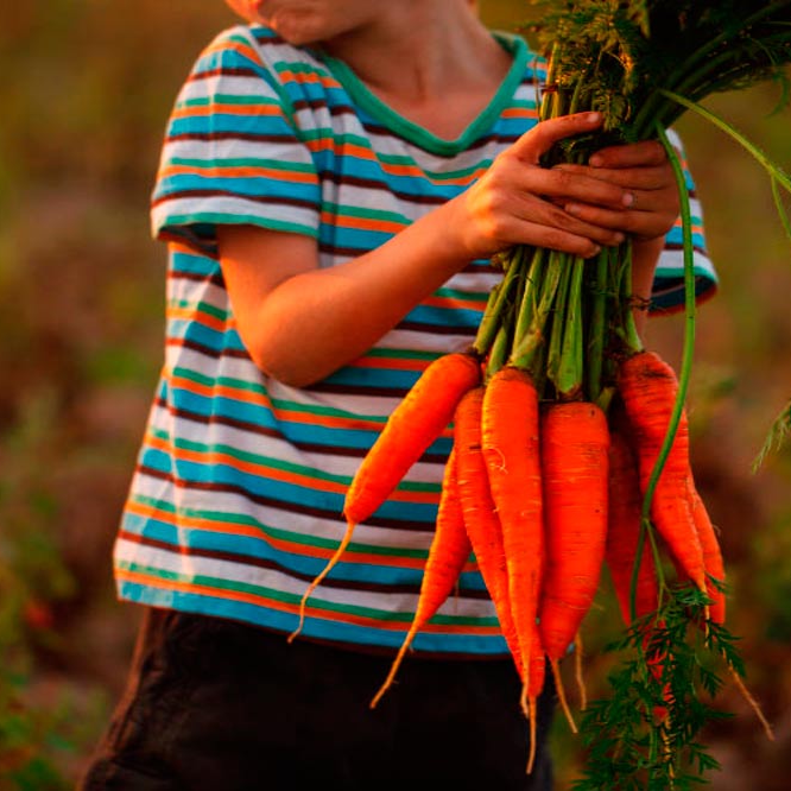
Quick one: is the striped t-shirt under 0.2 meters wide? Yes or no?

No

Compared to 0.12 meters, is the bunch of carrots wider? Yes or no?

Yes

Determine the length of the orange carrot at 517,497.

0.23 meters

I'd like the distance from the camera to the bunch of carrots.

1.25 meters

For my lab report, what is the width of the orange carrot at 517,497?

0.03 meters

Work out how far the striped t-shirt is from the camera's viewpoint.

1.32 meters

